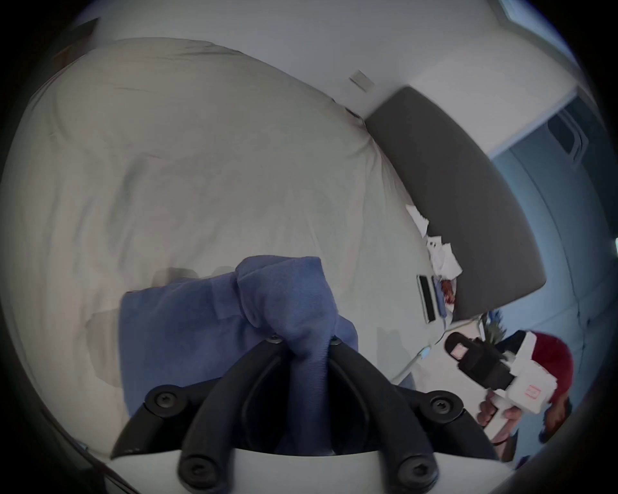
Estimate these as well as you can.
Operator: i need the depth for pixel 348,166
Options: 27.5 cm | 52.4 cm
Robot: 52.4 cm
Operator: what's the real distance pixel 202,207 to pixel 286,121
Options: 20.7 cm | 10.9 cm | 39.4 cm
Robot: 39.4 cm
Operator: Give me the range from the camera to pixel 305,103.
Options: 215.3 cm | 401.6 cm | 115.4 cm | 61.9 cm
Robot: 61.9 cm
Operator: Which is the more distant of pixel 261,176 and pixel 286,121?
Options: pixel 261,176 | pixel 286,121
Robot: pixel 286,121
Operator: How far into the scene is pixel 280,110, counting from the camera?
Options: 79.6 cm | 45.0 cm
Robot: 45.0 cm
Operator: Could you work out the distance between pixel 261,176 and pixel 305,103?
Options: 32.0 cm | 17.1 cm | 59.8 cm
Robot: 59.8 cm
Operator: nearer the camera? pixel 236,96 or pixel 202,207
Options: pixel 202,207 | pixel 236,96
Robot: pixel 202,207
